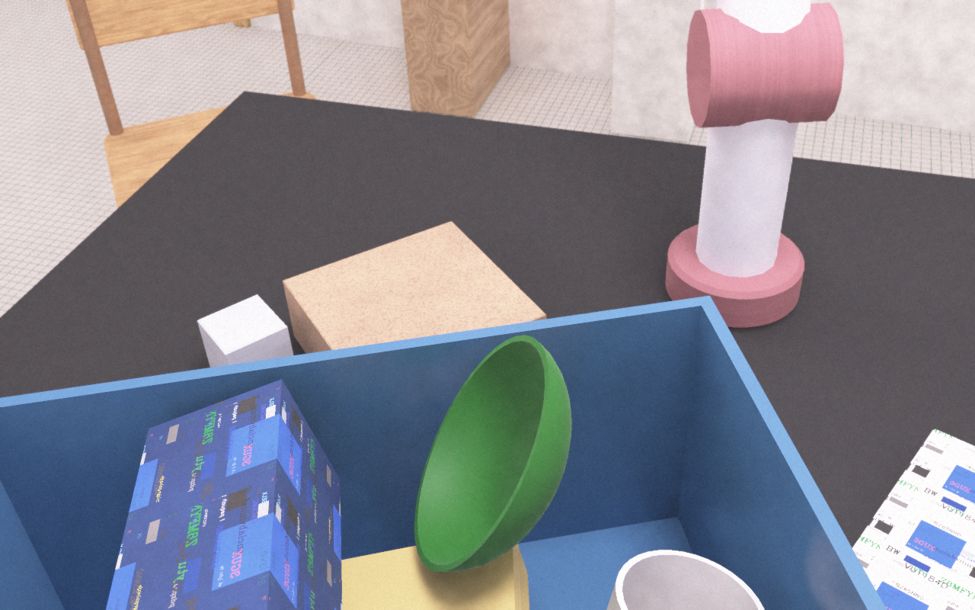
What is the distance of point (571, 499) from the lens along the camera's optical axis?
609mm

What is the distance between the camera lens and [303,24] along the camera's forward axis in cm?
353.6

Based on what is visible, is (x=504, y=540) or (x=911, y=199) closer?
(x=504, y=540)

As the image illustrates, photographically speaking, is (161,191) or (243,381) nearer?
(243,381)

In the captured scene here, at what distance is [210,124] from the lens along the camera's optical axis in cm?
106.9

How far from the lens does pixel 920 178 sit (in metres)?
0.932

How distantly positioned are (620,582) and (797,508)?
84 mm

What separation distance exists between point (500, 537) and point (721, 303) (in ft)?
1.294

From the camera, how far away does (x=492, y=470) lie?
19.83 inches

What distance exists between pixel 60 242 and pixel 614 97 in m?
1.513

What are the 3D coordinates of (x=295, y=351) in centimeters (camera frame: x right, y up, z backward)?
(-14.6, -3.5, -77.9)

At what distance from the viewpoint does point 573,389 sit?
55.4 cm

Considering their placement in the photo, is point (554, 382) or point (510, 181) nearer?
point (554, 382)

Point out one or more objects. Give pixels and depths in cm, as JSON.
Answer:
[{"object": "cube", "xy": [244, 334], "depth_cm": 72.3}]

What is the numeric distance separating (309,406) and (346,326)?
18.8cm

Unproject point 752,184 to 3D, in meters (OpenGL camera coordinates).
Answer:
(0.185, 0.084, -0.721)

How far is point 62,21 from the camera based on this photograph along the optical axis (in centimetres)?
373.3

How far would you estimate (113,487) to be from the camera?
540mm
